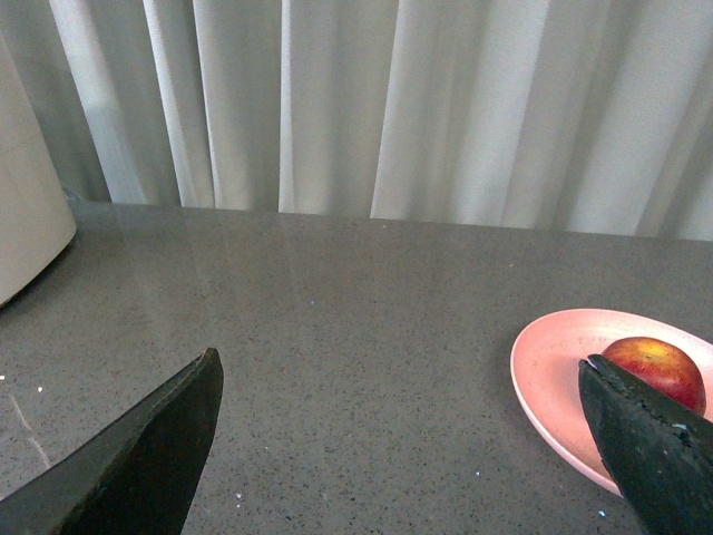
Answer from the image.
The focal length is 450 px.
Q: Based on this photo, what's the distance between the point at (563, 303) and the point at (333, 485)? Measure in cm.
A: 35.2
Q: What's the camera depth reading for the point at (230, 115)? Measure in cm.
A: 66.2
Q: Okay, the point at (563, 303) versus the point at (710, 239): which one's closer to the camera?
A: point at (563, 303)
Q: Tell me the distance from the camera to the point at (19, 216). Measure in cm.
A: 52.6
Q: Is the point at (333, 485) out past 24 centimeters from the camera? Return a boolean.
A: true
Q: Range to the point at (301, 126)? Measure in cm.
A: 65.3
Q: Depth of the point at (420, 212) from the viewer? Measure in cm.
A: 73.5
